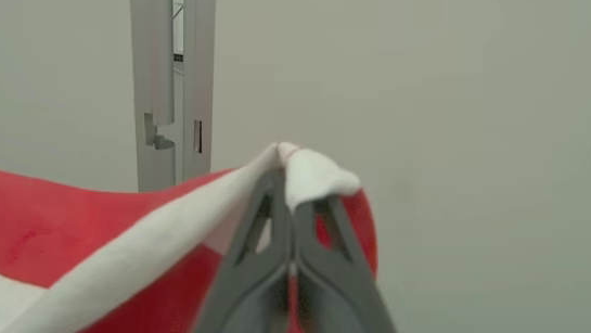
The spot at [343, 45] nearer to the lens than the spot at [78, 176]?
Yes.
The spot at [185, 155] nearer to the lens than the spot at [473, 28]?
No.
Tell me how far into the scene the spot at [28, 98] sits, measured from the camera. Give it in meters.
0.546
